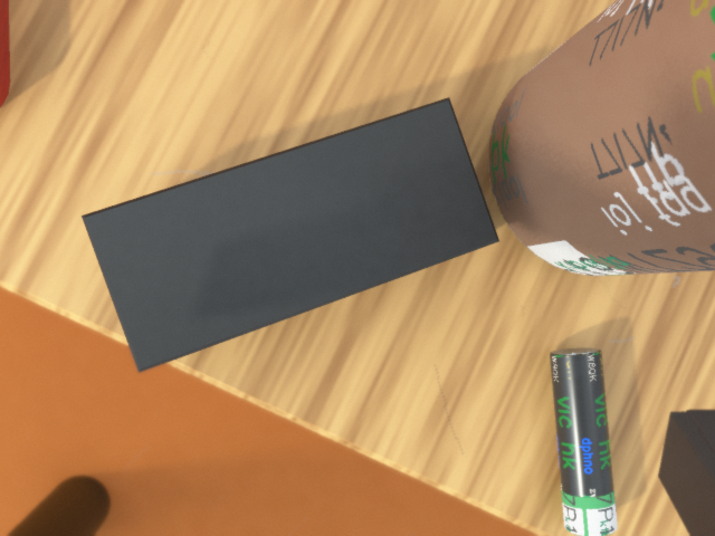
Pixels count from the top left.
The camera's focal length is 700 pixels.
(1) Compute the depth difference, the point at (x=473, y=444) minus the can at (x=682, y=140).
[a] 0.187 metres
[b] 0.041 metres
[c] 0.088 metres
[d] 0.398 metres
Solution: c
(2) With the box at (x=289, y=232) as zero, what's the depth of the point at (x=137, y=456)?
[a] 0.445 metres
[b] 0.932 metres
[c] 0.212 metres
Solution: b
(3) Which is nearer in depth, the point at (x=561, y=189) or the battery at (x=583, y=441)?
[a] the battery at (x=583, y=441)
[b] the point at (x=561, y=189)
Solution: b
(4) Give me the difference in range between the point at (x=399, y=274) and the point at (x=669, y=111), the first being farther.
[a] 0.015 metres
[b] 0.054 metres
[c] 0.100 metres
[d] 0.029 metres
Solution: b
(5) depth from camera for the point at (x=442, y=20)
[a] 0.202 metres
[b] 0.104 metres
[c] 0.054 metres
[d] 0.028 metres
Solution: a
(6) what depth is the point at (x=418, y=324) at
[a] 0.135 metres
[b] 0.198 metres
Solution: b
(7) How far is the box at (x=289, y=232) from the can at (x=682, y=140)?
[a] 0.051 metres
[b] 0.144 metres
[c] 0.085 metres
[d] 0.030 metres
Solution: c
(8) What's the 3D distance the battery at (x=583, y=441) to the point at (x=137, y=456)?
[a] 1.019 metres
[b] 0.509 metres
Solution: a
